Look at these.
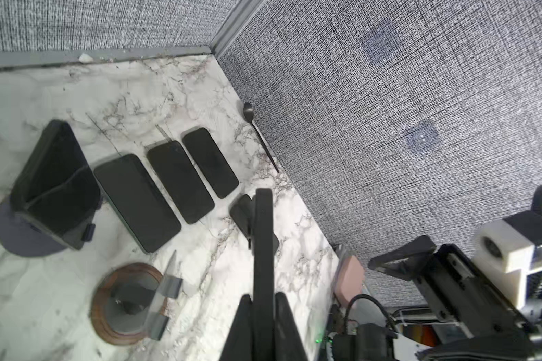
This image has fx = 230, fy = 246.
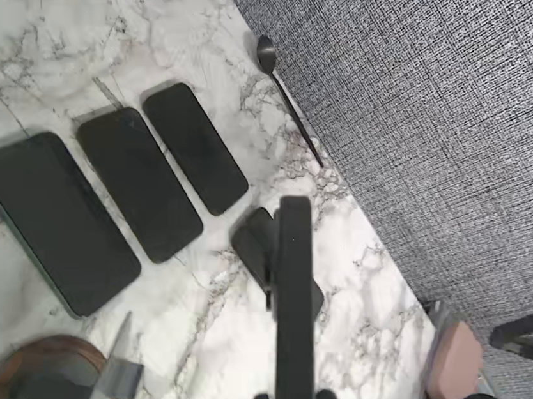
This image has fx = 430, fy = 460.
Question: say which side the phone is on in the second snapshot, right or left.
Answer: left

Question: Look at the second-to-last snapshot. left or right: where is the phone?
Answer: left

